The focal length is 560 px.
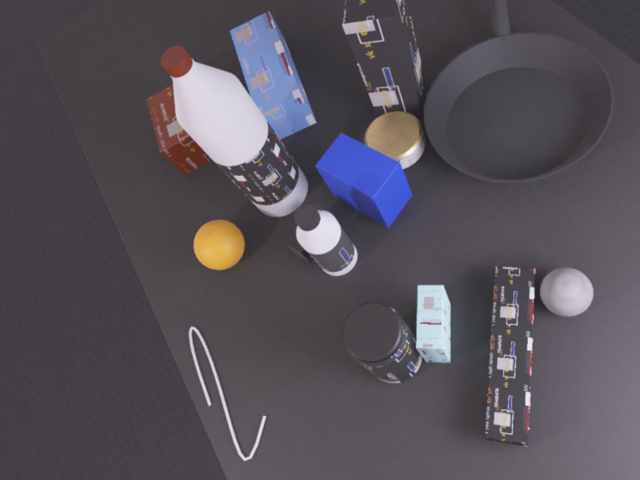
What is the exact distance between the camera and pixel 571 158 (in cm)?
72.0

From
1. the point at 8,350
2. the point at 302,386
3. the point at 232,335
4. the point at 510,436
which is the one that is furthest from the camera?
the point at 8,350

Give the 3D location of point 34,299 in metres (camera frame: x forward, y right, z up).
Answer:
(2.074, -1.059, -0.221)

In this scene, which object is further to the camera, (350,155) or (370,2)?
(350,155)

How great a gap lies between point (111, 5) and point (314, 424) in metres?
0.98

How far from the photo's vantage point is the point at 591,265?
68.1 centimetres

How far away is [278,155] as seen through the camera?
2.465 ft

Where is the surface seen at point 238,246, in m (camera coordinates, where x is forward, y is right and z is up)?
(0.805, -0.117, -0.009)

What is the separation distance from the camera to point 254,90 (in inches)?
34.27

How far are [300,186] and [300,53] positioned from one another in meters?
0.28

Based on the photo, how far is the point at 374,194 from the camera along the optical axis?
707 millimetres

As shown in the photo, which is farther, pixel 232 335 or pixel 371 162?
pixel 232 335

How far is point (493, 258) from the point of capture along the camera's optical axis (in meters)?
0.72

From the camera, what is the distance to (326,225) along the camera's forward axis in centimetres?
68.7

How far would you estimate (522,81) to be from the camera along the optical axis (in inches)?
31.73

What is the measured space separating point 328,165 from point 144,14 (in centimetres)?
65.4

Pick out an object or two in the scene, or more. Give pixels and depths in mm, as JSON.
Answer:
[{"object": "ball", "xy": [566, 292], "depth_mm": 625}, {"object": "bottle", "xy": [234, 134], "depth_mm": 666}, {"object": "box", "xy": [433, 323], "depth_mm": 631}, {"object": "can", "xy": [397, 137], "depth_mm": 799}]

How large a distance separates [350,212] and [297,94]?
0.20 m
